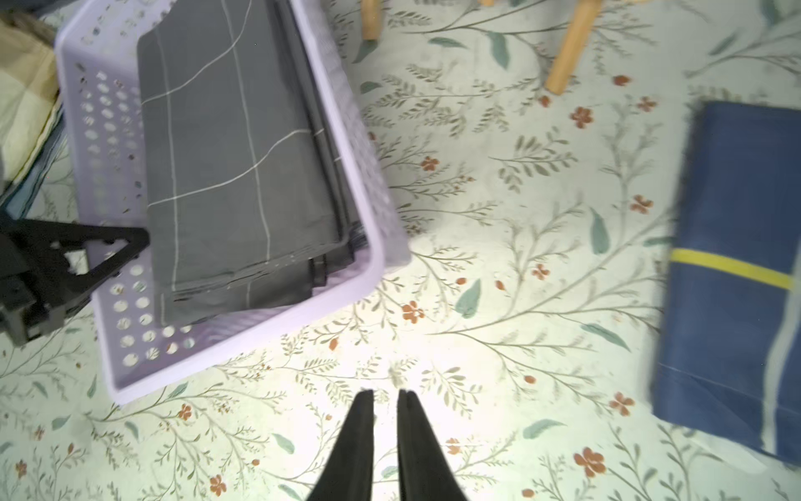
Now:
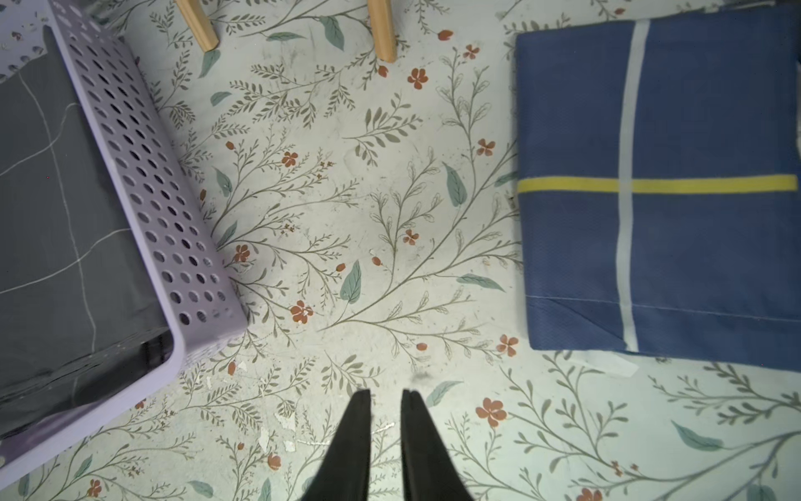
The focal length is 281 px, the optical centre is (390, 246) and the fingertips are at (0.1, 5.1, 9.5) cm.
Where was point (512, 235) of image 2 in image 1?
[651, 299]
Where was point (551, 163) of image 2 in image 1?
[719, 241]
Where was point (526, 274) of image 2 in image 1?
[664, 343]
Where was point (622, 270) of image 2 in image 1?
[774, 368]
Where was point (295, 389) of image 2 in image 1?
[392, 381]
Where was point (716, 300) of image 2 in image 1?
out of view
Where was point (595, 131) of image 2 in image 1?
[778, 221]
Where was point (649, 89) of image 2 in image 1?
out of view
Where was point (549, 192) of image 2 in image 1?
[710, 269]
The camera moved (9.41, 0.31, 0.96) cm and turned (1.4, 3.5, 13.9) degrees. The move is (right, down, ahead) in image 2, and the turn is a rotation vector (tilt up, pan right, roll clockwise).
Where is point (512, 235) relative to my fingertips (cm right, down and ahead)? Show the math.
Match in image 1: (651, 299)
Lens distortion: small
Corrected for the turn = (651, 299) rotated by (-1.4, -3.5, -13.9) degrees = (627, 244)
Shift in x = 627 - 512 = 115 px
Pixels from centre = 627 - 390 = 237 px
Depth = (focal length * move right - pixels from centre * move ahead) / shift = (281 * 9.41 - 237 * 0.96) / 115 = (2644.21 - 227.52) / 115 = 2416.69 / 115 = 21.0 cm
Right of the camera = (x - centre x) * depth / focal length = (512 - 390) * 21.0 / 281 = 9.1 cm
Down from the camera = (y - centre y) * depth / focal length = (235 - 246) * 21.0 / 281 = -0.8 cm
Offset = (right, down, depth) - fingertips = (9.1, -0.8, 21.0) - (0.1, 5.1, 9.5) = (9.0, -5.9, 11.5) cm
Between the fingers? no
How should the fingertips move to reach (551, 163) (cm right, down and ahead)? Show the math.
Match in image 1: (719, 241)
Lens distortion: small
Corrected for the turn = (719, 241) rotated by (-1.4, -3.5, -13.9) degrees = (671, 176)
Shift in x = 671 - 551 = 120 px
Pixels from centre = 671 - 390 = 281 px
Depth = (focal length * move right - pixels from centre * move ahead) / shift = (281 * 9.41 - 281 * 0.96) / 120 = (2644.21 - 269.76) / 120 = 2374.45 / 120 = 19.8 cm
Right of the camera: about 11.4 cm
Down from the camera: about -5.5 cm
Offset = (right, down, depth) - fingertips = (11.4, -5.5, 19.8) - (0.1, 5.1, 9.5) = (11.3, -10.6, 10.3) cm
Between the fingers? no
